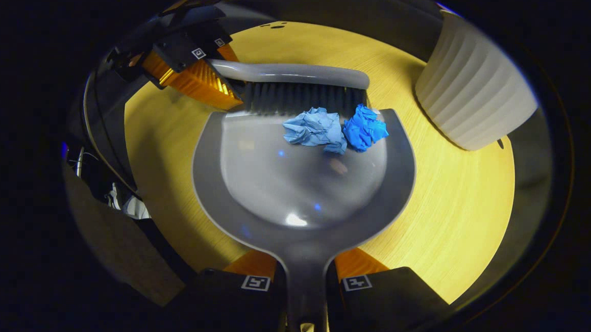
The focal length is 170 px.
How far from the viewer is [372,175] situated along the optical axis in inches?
6.01

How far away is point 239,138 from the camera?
0.17m

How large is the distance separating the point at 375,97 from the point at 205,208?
0.893 feet

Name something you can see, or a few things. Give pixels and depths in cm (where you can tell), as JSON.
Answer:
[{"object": "grey dustpan", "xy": [302, 192], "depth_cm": 15.5}, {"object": "broom", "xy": [292, 73], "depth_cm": 13.8}, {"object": "bin", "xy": [471, 102]}]

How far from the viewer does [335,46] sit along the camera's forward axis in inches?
11.11

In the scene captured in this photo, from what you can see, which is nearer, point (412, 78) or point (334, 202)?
point (334, 202)

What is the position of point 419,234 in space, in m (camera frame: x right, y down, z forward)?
(0.147, 0.095, 0.136)

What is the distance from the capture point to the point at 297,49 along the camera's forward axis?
277 mm

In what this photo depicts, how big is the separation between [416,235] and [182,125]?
0.38m

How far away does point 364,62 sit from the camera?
0.25m

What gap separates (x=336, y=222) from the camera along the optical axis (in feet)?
0.46

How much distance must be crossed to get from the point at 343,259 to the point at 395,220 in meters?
0.05

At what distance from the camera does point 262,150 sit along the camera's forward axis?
6.71 inches

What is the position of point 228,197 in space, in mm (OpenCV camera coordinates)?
(-66, 35, 149)

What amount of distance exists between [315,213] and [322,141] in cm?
8.2

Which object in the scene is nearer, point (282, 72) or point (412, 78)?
point (282, 72)

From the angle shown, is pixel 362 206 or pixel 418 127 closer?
pixel 362 206

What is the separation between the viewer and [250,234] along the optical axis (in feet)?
0.38
